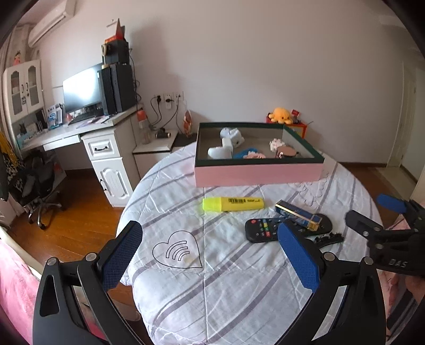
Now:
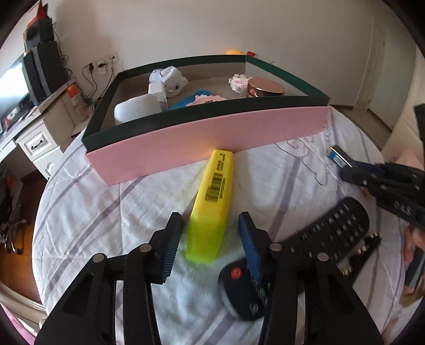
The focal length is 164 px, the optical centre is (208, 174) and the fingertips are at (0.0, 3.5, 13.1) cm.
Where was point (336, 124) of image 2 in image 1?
[335, 175]
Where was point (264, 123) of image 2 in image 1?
[281, 171]
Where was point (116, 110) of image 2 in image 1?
[209, 151]
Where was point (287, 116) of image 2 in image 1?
[297, 168]
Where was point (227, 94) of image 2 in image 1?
[266, 152]
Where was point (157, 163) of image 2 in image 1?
[225, 181]
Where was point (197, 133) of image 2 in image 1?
[248, 171]
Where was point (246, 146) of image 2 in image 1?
[271, 182]
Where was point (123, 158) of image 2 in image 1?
[212, 175]
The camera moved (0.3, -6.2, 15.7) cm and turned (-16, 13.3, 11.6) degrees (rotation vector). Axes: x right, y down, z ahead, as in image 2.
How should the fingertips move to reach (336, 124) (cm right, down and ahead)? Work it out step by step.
In image 1: (335, 175)
Lens distortion: significant, but it mostly cancels in the depth
Corrected for the turn = (335, 175) rotated by (16, -13.3, -11.6) degrees = (281, 111)
Parallax in x = 281 - 336 = -55 px
Pixels from centre = 281 - 208 = 73 px
Depth = (focal length × move right - pixels from centre × move ahead) / parallax = (164 × 0.3 - 73 × 15.7) / (-55) = (49.2 - 1146.1) / (-55) = -1096.9 / (-55) = 19.9 cm
Right of the camera ≈ 21.0 cm
Down from the camera ≈ -8.3 cm
From the fingertips = (right, down, depth) - fingertips = (21.0, -8.3, 19.9) - (0.0, 3.5, 13.1) = (21.0, -11.8, 6.8) cm
If I closed now, would that point be between the fingertips? no
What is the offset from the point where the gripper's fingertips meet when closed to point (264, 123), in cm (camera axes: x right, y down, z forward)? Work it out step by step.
In image 1: (281, 171)
Lens distortion: too large to triangulate
Estimated depth ≈ 14.9 cm
Right of the camera ≈ 5.5 cm
Down from the camera ≈ -5.0 cm
From the fingertips = (right, down, depth) - fingertips = (5.5, -5.0, 14.9) - (0.0, 3.5, 13.1) = (5.5, -8.5, 1.8) cm
If I closed now, would that point be between the fingertips? no
